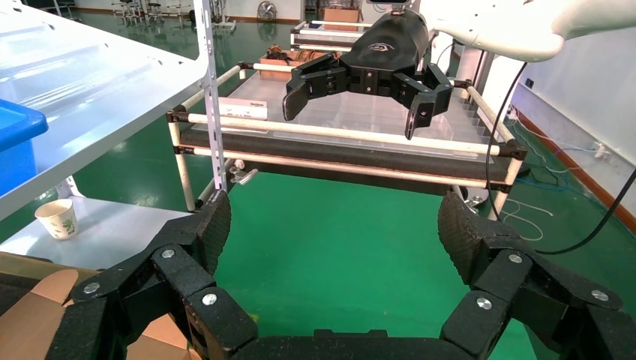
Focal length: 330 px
### How long would the paper cup at [56, 213] be if I held it up to a ruler?
It's 0.096 m long.

### Can you tell how far the paper cup at [56, 213] is from the camera?
The paper cup at [56, 213] sits about 0.765 m away.

